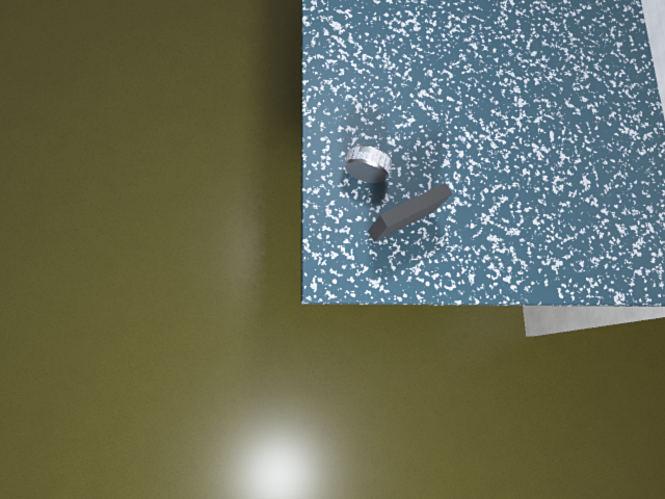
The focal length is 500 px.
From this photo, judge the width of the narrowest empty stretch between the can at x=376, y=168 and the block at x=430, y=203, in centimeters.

6.5

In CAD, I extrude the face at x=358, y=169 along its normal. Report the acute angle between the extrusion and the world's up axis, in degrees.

90

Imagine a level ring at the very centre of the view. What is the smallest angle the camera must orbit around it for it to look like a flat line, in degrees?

73

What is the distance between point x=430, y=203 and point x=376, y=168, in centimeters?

11.5

